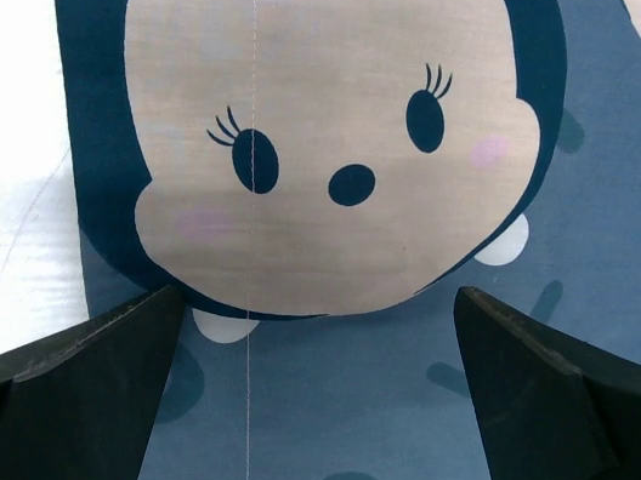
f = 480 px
What distance is the spot at (x=129, y=180) from the camera at? Answer in millimeters. No need to be exact. Just the number.
136
i need the depth for the spot at (x=90, y=32)
Answer in millimeters. No need to be exact. Just the number.
122
The spot at (x=77, y=211) closer than 70mm to the lens? True or false?
False.
